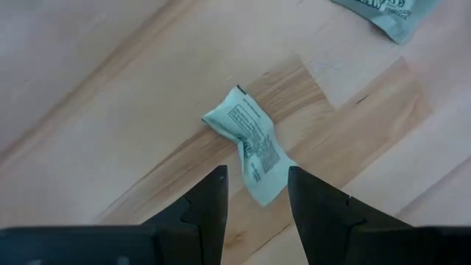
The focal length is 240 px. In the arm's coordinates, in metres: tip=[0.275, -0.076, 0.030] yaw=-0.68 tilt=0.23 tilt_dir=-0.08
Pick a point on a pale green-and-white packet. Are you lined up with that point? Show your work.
Pale green-and-white packet: pixel (252, 145)
Spot straight below the gripper: (250, 163)
Gap right in the image ≈ 0.002 m
Gap up in the image ≈ 0.009 m
Image right, in the arm's axes = (cos(yaw), sin(yaw)) = (cos(-0.68), sin(-0.68)) = (0.778, -0.629)
Image up, in the arm's axes = (-sin(yaw), cos(yaw)) = (0.629, 0.778)
Move = gap right × image right + gap up × image up = 0.002 × (0.778, -0.629) + 0.009 × (0.629, 0.778) = (0.007, 0.006) m
Goal = tip + move = (0.275, -0.076) + (0.007, 0.006) = (0.282, -0.070) m
Length of the move = √(0.007² + 0.006²) = 0.009 m
Lined up (within 0.02 m)? 0.009 < 0.02, so yes
